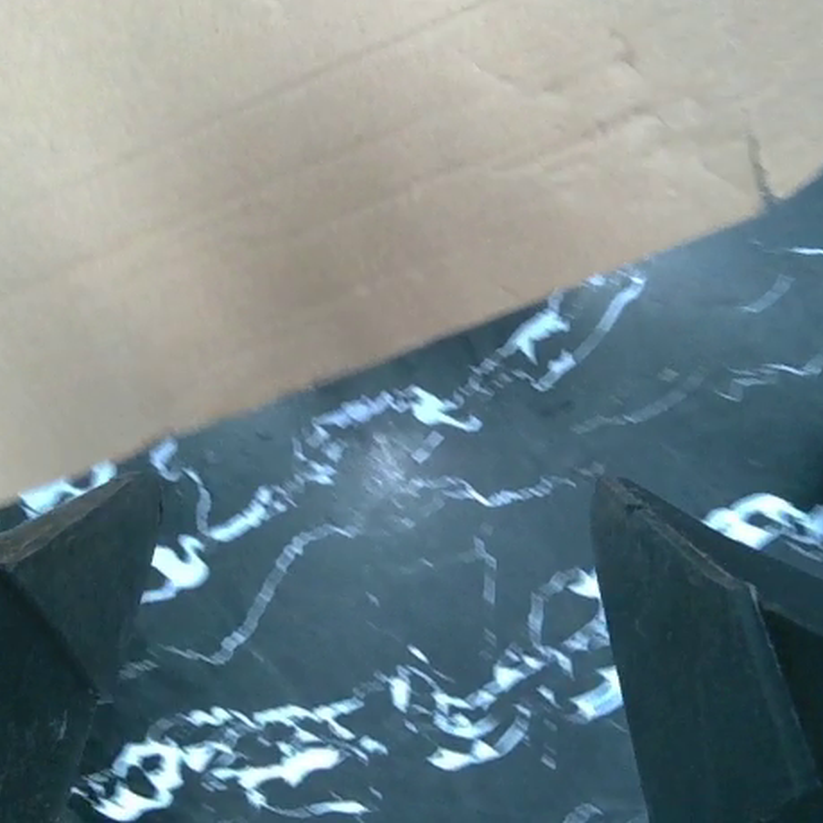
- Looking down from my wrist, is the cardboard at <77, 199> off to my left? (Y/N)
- Y.
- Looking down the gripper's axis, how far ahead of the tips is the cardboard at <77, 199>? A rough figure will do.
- 5 centimetres.
